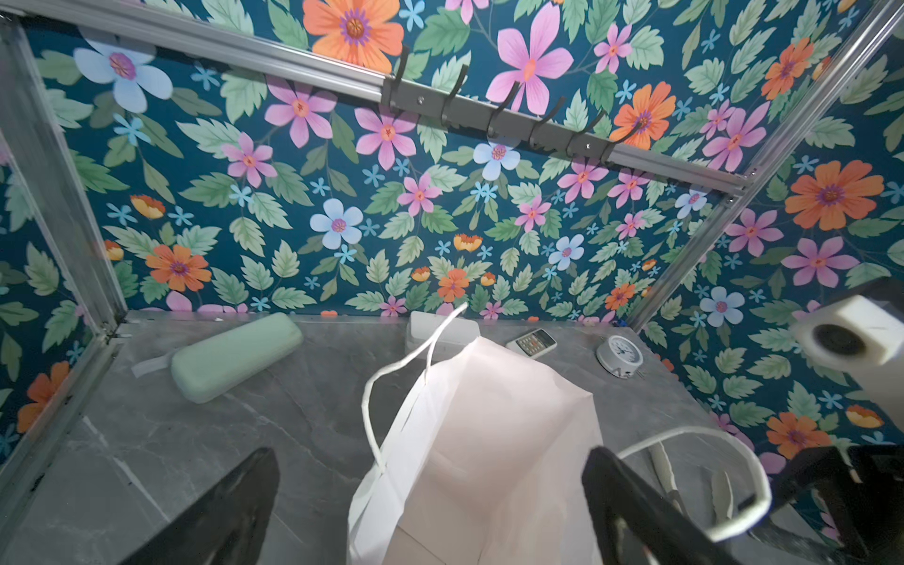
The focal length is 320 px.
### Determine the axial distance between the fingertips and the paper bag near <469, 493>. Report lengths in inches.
The gripper's remaining advance to be level with the paper bag near <469, 493> is 7.9 inches.

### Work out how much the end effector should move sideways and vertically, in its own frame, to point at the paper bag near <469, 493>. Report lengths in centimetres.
The alignment correction needed for the paper bag near <469, 493> in the gripper's own frame is 5.1 centimetres right and 33.2 centimetres down.

